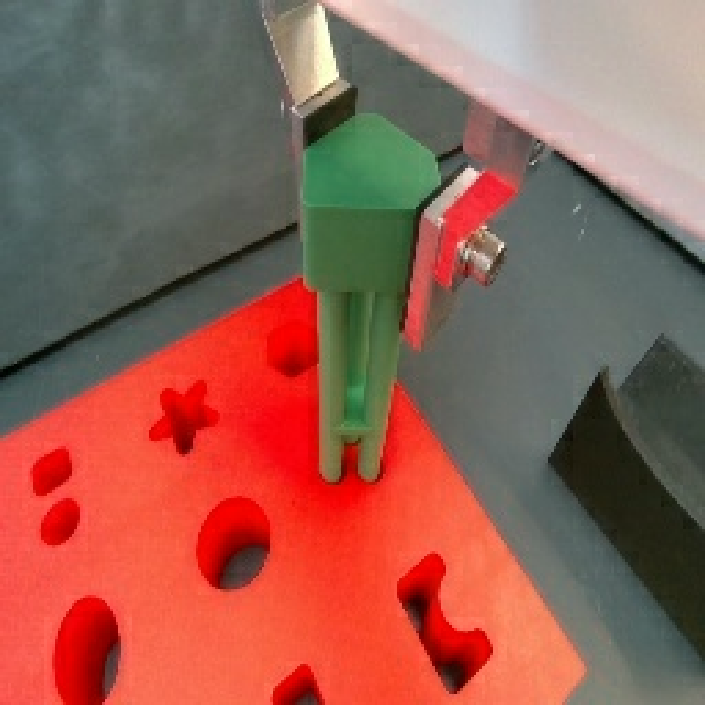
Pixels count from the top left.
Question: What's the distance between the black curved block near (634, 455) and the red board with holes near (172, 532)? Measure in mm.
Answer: 240 mm

